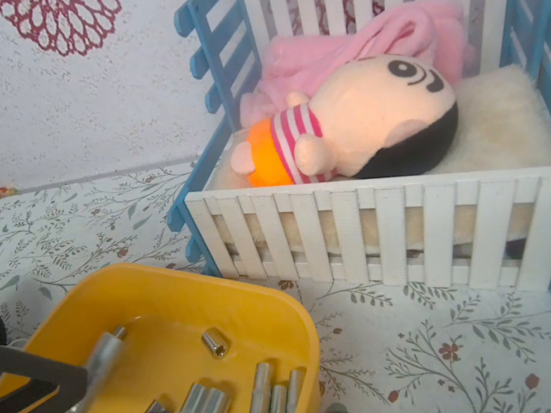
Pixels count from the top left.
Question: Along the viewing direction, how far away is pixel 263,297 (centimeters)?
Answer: Approx. 28.2 centimeters.

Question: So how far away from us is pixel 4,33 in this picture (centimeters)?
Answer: Approx. 54.7 centimeters.

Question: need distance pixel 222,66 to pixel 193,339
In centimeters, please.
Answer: Approx. 26.3 centimeters.

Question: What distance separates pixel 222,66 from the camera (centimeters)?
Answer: Approx. 40.3 centimeters.

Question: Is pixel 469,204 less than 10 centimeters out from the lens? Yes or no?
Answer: No.

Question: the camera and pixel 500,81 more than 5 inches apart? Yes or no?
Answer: Yes.

